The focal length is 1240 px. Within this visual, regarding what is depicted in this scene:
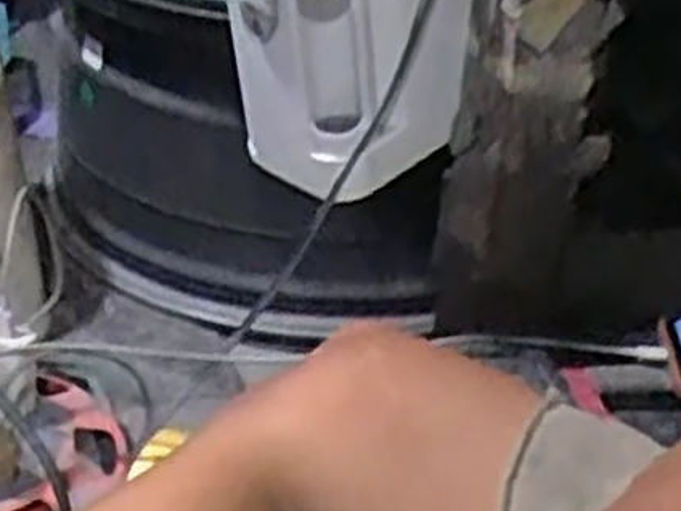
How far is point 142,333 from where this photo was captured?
101.4 cm

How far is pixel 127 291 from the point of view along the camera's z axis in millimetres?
1041

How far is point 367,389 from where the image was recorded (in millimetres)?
548

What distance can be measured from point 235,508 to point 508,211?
0.278 meters

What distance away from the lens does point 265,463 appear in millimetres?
550

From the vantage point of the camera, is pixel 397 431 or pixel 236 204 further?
pixel 236 204

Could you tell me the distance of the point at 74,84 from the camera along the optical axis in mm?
1082

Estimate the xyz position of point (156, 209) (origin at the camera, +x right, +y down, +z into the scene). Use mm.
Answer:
(-154, -38, 1030)

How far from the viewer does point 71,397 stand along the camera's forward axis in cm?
82.2

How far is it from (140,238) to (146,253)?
0.014 metres

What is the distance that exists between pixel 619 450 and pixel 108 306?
0.601 m

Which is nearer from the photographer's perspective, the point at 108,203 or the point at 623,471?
the point at 623,471

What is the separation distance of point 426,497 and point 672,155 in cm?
92.6

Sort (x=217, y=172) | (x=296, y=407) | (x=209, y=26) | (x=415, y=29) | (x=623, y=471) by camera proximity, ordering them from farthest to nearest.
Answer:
(x=217, y=172), (x=209, y=26), (x=415, y=29), (x=296, y=407), (x=623, y=471)

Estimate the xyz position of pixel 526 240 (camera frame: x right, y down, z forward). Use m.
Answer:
(0.113, -0.009, 0.768)

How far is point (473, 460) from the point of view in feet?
1.791

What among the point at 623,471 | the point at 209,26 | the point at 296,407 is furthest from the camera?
the point at 209,26

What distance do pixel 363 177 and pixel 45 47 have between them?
0.769 metres

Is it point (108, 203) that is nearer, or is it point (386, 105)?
point (386, 105)

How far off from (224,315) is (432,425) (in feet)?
1.644

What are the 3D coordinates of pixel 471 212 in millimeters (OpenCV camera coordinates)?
(77, -25, 738)

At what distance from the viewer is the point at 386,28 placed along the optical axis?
0.672 metres

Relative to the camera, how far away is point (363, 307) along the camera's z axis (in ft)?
3.415
